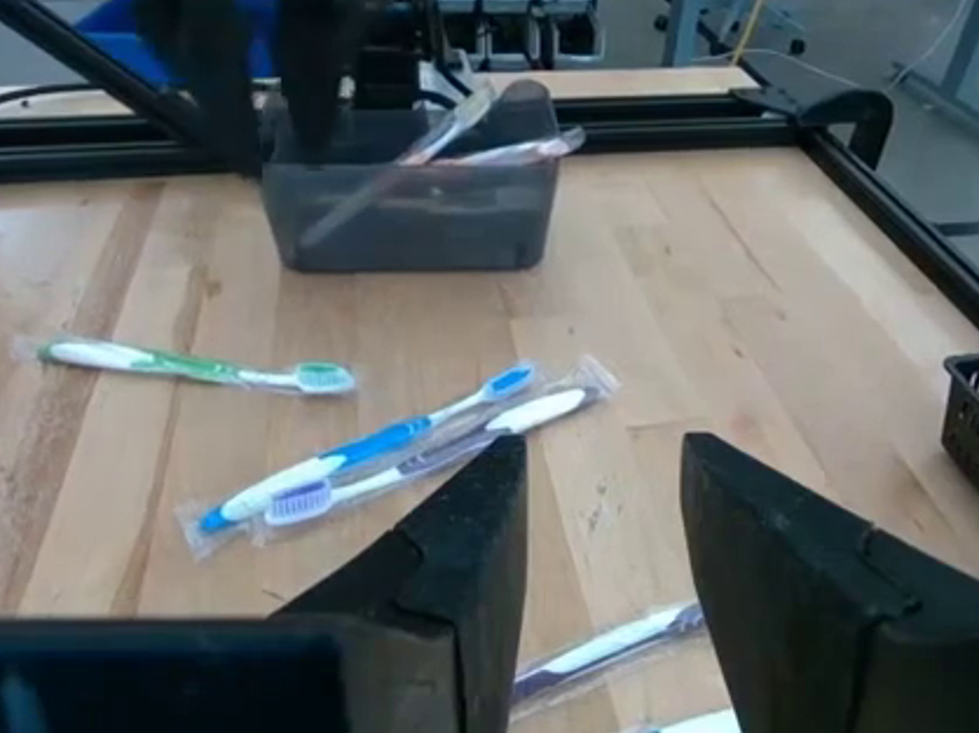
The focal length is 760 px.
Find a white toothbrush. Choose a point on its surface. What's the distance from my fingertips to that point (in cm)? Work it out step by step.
Where the fingertips would meet: at (601, 462), depth ≈ 10.9 cm
White toothbrush: at (315, 497), depth ≈ 35.7 cm
Forward = object depth - fingertip depth = 35.7 - 10.9 = 24.8 cm
Right of the fingertips ≈ -11.2 cm
Down from the fingertips ≈ 5.9 cm
Distance = √(forward² + right² + down²) = √(24.8² + (-11.2)² + 5.9²) = 27.8 cm
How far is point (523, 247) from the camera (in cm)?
50.2
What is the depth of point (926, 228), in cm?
54.5
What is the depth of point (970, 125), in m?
2.817
